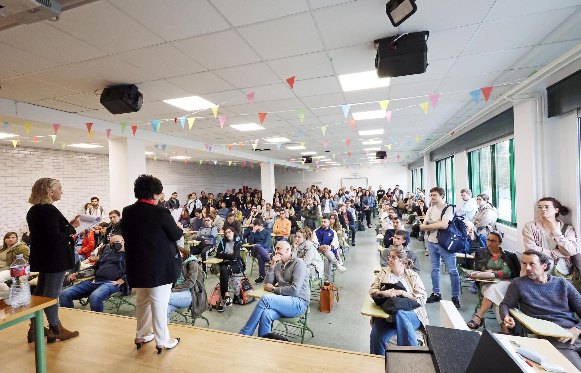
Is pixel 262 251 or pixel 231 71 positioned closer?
pixel 231 71

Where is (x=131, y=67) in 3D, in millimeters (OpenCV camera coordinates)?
(-1753, -1309, 2963)

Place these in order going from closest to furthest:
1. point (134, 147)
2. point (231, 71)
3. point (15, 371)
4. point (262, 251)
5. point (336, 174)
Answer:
point (15, 371), point (231, 71), point (262, 251), point (134, 147), point (336, 174)

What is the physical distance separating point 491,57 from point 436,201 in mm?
1897

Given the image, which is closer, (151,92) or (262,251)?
(151,92)

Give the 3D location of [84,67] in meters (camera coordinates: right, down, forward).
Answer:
(-2.23, -1.30, 2.92)

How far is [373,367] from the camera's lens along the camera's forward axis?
187cm

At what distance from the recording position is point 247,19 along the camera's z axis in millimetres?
2178

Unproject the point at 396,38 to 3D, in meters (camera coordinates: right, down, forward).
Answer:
(0.95, -1.33, 2.41)

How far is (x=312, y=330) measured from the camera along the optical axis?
3117mm

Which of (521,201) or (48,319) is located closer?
(48,319)

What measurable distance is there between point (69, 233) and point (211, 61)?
2091 mm

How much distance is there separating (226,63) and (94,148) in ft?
23.9

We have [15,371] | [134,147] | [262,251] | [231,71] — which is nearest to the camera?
[15,371]

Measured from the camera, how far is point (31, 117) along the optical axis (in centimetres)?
413

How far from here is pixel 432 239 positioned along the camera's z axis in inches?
153

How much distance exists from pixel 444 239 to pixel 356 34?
2.87 metres

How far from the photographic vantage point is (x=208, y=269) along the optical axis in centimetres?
565

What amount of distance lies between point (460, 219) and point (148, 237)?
389 cm

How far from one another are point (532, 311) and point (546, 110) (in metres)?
2.76

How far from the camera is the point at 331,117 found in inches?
216

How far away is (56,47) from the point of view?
2.51 m

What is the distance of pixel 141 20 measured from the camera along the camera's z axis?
2.14 m
